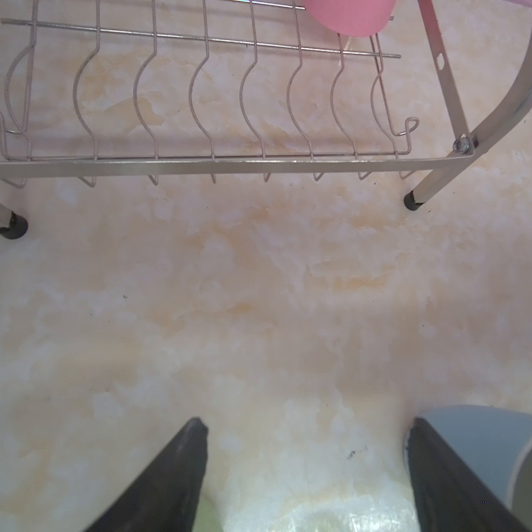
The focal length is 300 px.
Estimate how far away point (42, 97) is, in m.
0.23
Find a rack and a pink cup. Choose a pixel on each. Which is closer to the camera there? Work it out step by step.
Rack: at (370, 150), depth: about 28.2 cm
Pink cup: at (361, 21), depth: about 22.8 cm
Comparison: 22.8 < 28.2
Closer: pink cup
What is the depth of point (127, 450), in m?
0.19
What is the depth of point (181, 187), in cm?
23.4
